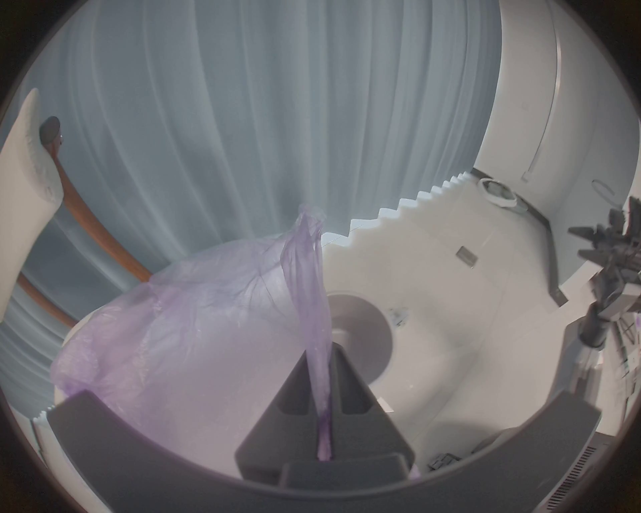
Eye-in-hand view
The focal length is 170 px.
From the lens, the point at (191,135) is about 26 cm away.
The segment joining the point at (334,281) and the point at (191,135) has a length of 66 cm.
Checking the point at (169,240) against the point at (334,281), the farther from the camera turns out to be the point at (334,281).
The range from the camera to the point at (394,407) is 39 cm.
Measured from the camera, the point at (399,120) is 51 cm away.
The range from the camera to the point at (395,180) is 77 cm.
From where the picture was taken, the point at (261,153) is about 41 cm away.
